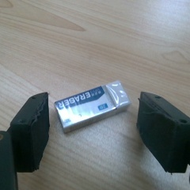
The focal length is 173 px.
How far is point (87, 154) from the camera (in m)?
0.101
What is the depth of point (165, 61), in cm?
12.6
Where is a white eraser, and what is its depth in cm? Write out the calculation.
Location: (91, 104)
Opposite edges: (59, 117), (125, 94)
Span in pixels = sqrt((125 - 59)^2 + (117 - 94)^2) = 70 px
Actual span ≈ 4.3 cm
Depth = focal length * actual span / span in pixels = 173 * 4.3 / 70 = 10.6 cm
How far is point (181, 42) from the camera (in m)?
0.133
